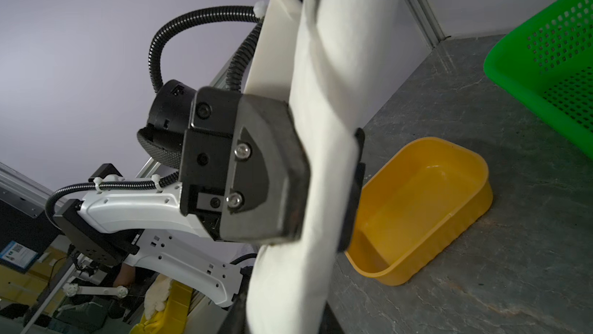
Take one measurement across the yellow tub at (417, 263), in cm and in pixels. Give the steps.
Actual span ≈ 16.2 cm
Edge pixels: (380, 170), (447, 245)
Span in the image = √((447 - 380)² + (245 - 170)²) = 101 px
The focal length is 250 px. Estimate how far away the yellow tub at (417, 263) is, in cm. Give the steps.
Distance from the camera = focal length × actual span / span in the image = 250 × 16.2 / 101 = 40.1 cm
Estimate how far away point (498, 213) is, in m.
0.353
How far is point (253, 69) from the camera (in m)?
0.108
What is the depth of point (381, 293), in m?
0.411
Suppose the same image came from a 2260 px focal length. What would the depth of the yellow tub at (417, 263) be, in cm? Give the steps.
Distance from the camera = focal length × actual span / span in the image = 2260 × 16.2 / 101 = 362.5 cm
